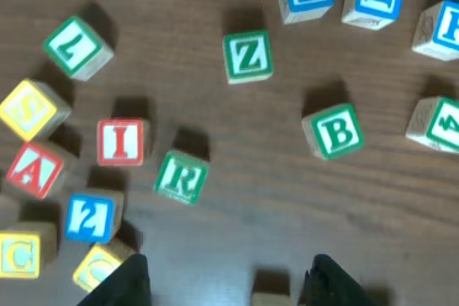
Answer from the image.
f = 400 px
**In this image, is the green-framed cube located at (78, 49) less than 10 inches from the tips of the fingers?
A) Yes
B) No**
A

